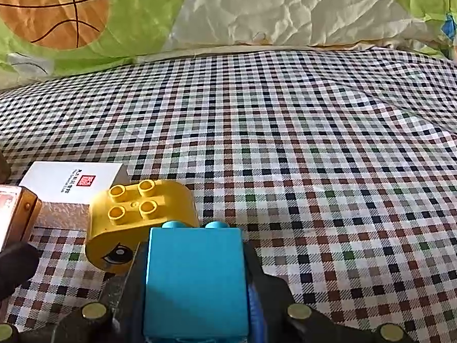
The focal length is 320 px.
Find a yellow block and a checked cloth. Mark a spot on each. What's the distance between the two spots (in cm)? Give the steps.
Yellow block: at (133, 221), depth ≈ 14.7 cm
Checked cloth: at (342, 175), depth ≈ 20.6 cm
Difference in the image plane ≈ 13.6 cm
Depth difference = 20.6 - 14.7 = 5.9 cm
Distance = sqrt(difference in the image plane^2 + depth difference^2) = sqrt(13.6^2 + 5.9^2) = 14.8 cm
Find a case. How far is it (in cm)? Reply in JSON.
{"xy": [1, 210], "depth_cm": 13.6}
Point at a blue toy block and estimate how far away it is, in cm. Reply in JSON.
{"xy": [197, 279], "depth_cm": 9.2}
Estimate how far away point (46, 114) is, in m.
0.335
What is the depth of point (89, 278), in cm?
16.5
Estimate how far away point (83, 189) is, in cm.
18.6
